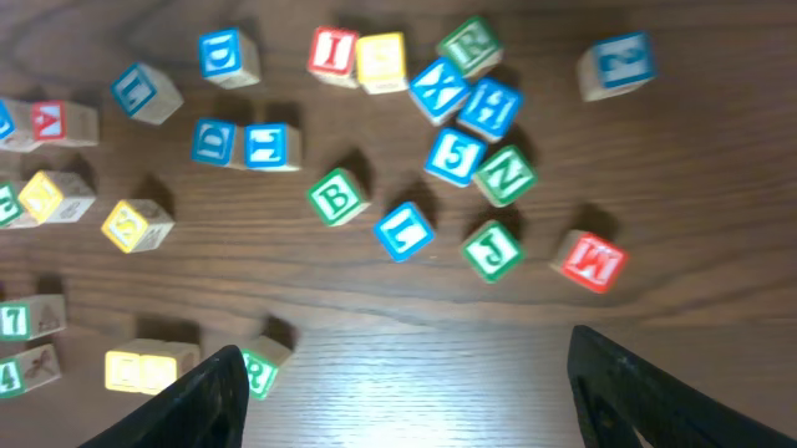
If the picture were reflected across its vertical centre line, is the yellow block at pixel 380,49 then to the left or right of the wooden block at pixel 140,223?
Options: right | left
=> left
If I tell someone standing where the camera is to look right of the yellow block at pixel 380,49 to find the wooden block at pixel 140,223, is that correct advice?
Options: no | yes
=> no
